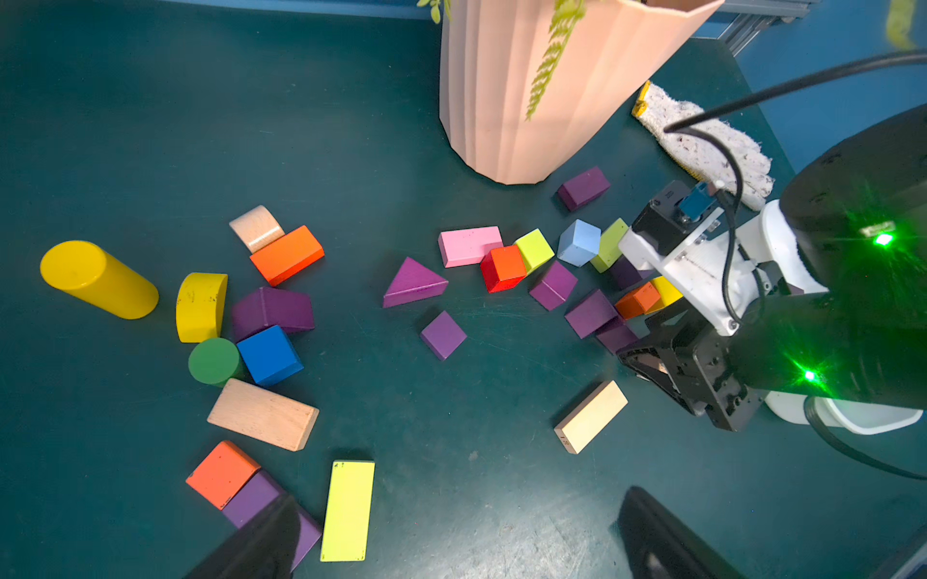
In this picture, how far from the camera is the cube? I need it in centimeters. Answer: 27.8 centimetres.
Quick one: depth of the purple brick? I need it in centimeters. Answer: 21.7 centimetres.
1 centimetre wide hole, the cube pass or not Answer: No.
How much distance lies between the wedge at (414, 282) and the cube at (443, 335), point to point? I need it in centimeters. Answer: 4.8 centimetres.
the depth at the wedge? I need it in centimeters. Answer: 26.9 centimetres.
